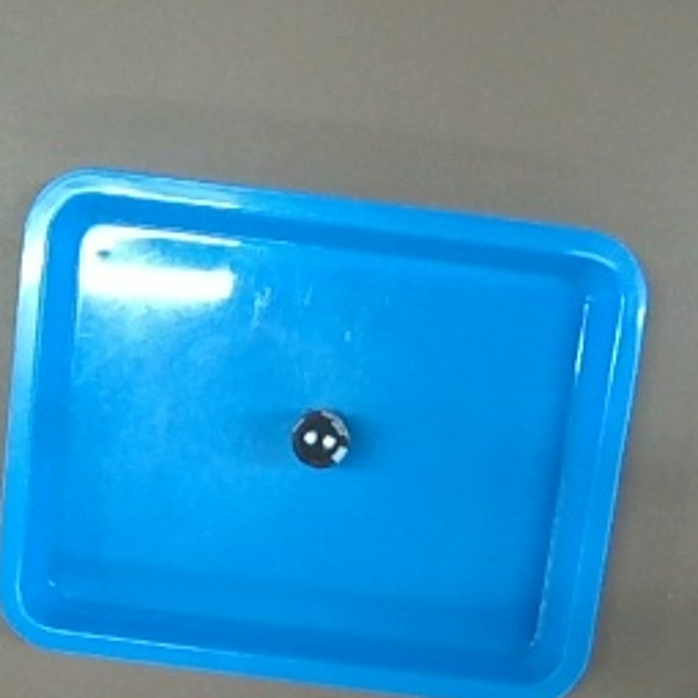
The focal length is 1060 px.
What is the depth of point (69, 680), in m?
0.62
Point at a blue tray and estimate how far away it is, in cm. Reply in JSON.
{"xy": [190, 313], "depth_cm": 59.3}
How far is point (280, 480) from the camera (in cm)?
60.6
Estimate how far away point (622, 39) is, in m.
0.57
